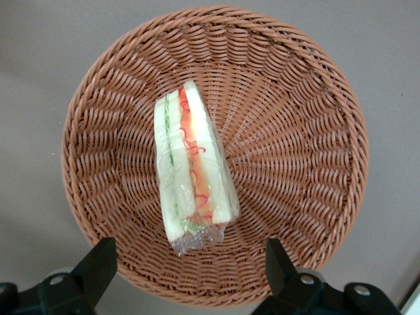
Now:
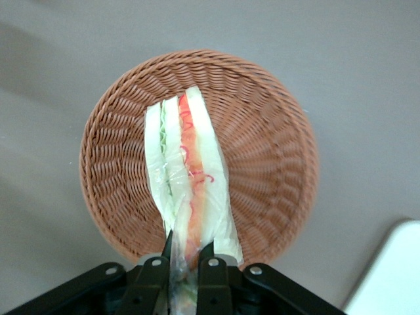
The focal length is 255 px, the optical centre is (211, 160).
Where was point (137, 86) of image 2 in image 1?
[138, 54]
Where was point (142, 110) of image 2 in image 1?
[143, 89]
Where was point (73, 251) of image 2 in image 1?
[55, 262]
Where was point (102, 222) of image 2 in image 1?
[89, 228]
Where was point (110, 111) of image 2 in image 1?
[102, 87]
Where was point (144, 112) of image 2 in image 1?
[145, 91]
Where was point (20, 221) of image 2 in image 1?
out of view
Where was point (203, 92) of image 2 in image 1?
[219, 67]
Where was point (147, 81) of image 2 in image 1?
[151, 49]
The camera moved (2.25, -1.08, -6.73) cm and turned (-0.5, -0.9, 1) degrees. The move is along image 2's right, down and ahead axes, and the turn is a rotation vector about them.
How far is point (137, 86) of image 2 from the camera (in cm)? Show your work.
In image 1: (138, 54)
Lens distortion: small
With the camera's turn undone = (138, 54) rotated by (0.5, 0.9, -1) degrees = (140, 53)
Disparity in y = 53 - 86 = -33 px
Pixels from centre = 53 - 160 = -107 px
Depth = (focal length · move down - pixels from centre · move ahead) / disparity = (255 · (-1.08) - (-107) · (-6.73)) / (-33) = (-275.4 - 720.11) / (-33) = -995.51 / (-33) = 30.2 cm
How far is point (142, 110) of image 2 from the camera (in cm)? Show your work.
In image 1: (143, 89)
Lens distortion: small
With the camera's turn undone = (143, 89) rotated by (0.5, 0.9, -1) degrees = (146, 88)
Disparity in y = 88 - 110 = -22 px
Pixels from centre = 88 - 160 = -72 px
Depth = (focal length · move down - pixels from centre · move ahead) / disparity = (255 · (-1.08) - (-72) · (-6.73)) / (-22) = (-275.4 - 484.56) / (-22) = -759.96 / (-22) = 34.5 cm
